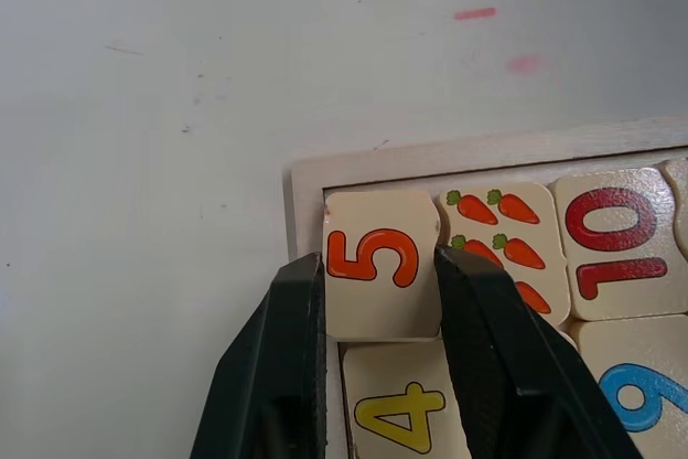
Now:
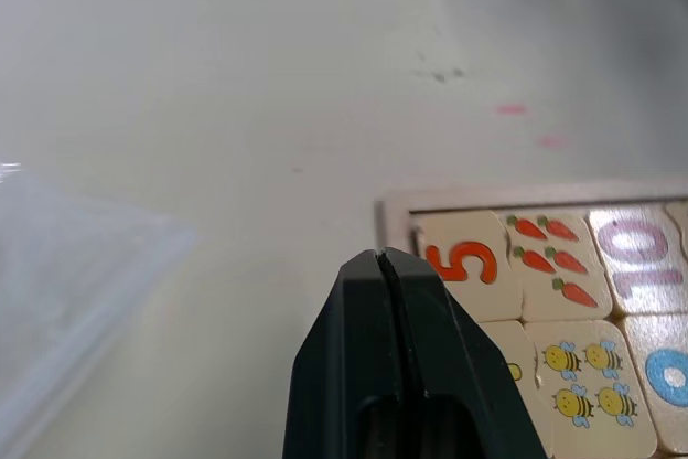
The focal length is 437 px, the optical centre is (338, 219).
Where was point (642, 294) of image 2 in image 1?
[611, 292]
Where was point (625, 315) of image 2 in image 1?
[585, 321]
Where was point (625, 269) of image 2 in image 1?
[594, 260]
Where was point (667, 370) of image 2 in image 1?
[624, 389]
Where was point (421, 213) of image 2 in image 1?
[337, 189]
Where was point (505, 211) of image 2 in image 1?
[448, 181]
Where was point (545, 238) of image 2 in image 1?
[495, 221]
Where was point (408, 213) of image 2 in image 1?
[321, 191]
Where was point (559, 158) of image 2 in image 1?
[530, 92]
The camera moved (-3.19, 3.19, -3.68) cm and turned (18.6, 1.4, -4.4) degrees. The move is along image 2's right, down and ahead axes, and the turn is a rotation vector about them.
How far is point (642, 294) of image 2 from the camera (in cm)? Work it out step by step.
In image 1: (611, 292)
Lens distortion: small
Without the rotation = (611, 292) rotated by (-18.6, -1.4, 4.4) degrees = (616, 474)
Parallax in y = 474 - 294 = 180 px
Pixels from centre = 474 - 219 = 255 px
Depth = (focal length * move down - pixels from centre * move ahead) / parallax = (437 * 3.19 - 255 * (-3.68)) / 180 = (1394.03 - (-938.4)) / 180 = 2332.43 / 180 = 13.0 cm
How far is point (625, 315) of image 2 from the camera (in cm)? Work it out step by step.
In image 1: (585, 321)
Lens distortion: small
Without the rotation = (585, 321) rotated by (-18.6, -1.4, 4.4) degrees = (592, 509)
Parallax in y = 509 - 315 = 194 px
Pixels from centre = 509 - 219 = 290 px
Depth = (focal length * move down - pixels from centre * move ahead) / parallax = (437 * 3.19 - 290 * (-3.68)) / 194 = (1394.03 - (-1067.2)) / 194 = 2461.23 / 194 = 12.7 cm
